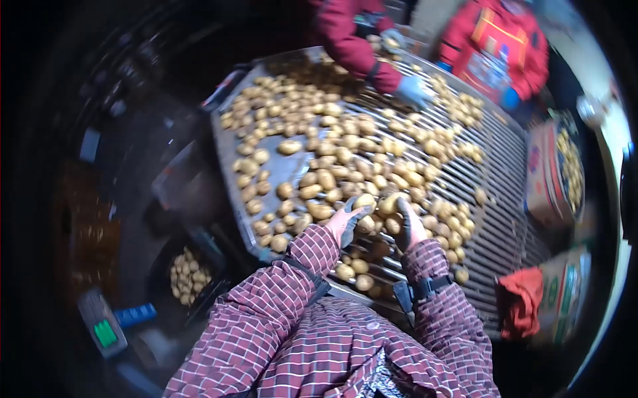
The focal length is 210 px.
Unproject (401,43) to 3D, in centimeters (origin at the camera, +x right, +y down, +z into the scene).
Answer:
(31.6, -63.5, 63.5)

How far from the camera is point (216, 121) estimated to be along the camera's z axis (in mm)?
598

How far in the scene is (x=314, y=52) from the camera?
0.713 meters

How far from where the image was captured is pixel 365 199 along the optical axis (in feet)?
1.471

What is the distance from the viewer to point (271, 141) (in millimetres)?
651

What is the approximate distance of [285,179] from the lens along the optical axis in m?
0.595

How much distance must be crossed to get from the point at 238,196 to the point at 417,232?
18.66 inches

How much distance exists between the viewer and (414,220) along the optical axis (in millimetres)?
390

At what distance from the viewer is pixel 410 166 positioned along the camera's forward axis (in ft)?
1.906

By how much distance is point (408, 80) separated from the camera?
52.5cm

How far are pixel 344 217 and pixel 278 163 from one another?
0.292 metres

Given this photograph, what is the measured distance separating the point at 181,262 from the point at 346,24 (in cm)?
108.0

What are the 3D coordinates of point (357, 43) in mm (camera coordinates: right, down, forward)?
(89, -427, 455)

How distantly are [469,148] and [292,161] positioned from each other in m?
0.638

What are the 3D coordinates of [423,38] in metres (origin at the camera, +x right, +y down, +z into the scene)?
(0.688, -1.113, 1.001)

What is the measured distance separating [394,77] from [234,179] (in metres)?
0.572

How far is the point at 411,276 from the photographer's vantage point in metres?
0.362

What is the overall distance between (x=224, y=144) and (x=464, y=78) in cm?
124.0
